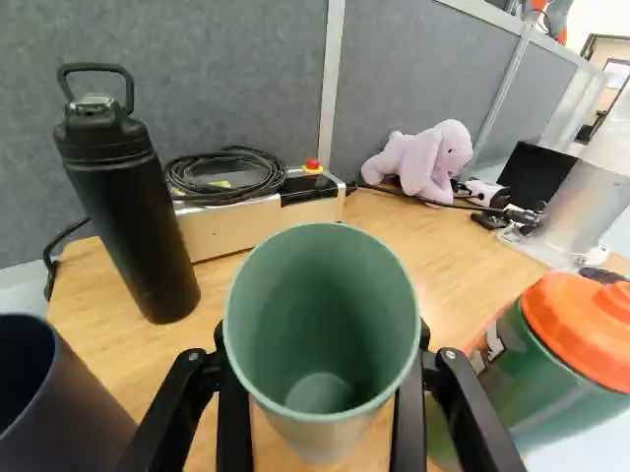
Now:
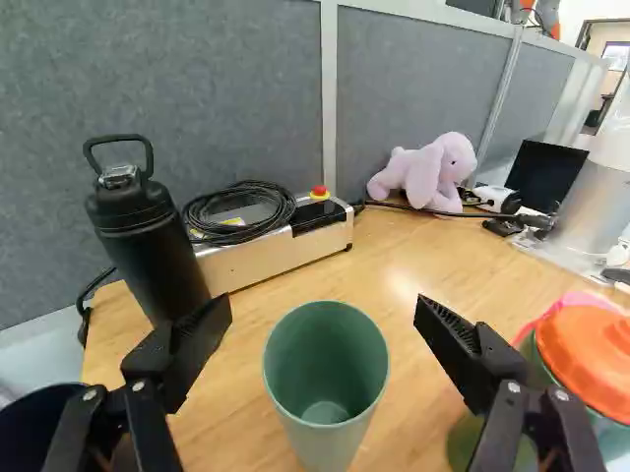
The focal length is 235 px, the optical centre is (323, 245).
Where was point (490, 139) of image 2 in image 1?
[487, 135]
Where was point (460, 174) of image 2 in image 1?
[455, 163]
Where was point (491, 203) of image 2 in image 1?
[481, 196]
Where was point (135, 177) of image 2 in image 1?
[110, 108]
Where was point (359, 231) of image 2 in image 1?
[350, 211]
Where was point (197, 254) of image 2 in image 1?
[177, 211]
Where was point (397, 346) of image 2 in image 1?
hidden
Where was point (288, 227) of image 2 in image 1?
[277, 196]
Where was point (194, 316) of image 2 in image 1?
moved
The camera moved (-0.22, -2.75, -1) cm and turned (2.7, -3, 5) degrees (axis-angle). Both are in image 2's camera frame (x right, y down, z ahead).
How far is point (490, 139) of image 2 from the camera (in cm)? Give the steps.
Match in image 1: (487, 135)
Lens distortion: small
With the camera's turn undone = (487, 135) rotated by (-2.7, 3, -5) degrees = (492, 130)
Disparity in y = 130 − 139 = -9 px, too small to triangulate
Depth by eye ≈ 108.7 cm
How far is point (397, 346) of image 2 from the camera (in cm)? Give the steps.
Match in image 1: hidden, so can't triangulate
Depth by eye ≈ 33.8 cm
